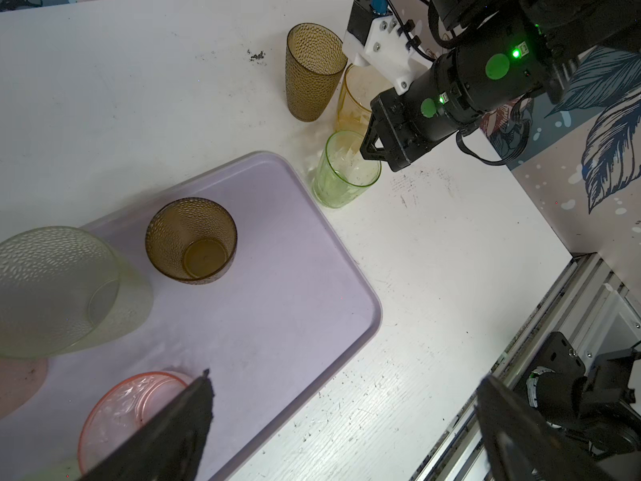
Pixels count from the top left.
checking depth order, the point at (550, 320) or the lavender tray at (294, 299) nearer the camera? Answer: The lavender tray at (294, 299)
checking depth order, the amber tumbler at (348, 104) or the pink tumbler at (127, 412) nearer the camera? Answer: The pink tumbler
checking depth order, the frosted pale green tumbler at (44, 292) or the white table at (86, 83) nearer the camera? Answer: The frosted pale green tumbler
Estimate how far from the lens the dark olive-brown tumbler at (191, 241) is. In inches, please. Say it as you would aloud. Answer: Thirteen inches
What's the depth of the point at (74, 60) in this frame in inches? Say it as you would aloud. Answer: Fourteen inches
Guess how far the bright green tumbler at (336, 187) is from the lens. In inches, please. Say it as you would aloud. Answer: Thirteen inches
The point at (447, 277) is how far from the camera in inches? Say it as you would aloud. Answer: Sixteen inches
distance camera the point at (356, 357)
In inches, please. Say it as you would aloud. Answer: Thirteen inches
